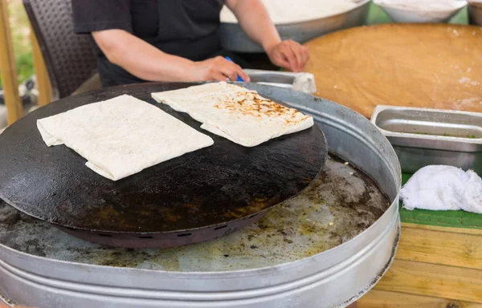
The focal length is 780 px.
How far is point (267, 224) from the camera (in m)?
1.369
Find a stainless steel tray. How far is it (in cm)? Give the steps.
Location: (432, 136)
Endpoints: (371, 121), (481, 147)
Size in the image = sqrt((481 - 371)^2 + (147 - 121)^2) = 113 px
Actual size ≈ 21.9 cm
Distance from the camera = focal length * actual size / size in the image = 780 * 21.9 / 113 = 151.2 cm
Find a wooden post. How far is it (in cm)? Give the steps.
Location: (41, 73)
Endpoints: (30, 27), (46, 104)
Size in the image = sqrt((46 - 30)^2 + (104 - 27)^2) = 79 px
Actual size ≈ 26.2 cm
Distance from the camera = focal length * actual size / size in the image = 780 * 26.2 / 79 = 258.7 cm
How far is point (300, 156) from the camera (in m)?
1.333
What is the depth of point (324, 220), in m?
1.375
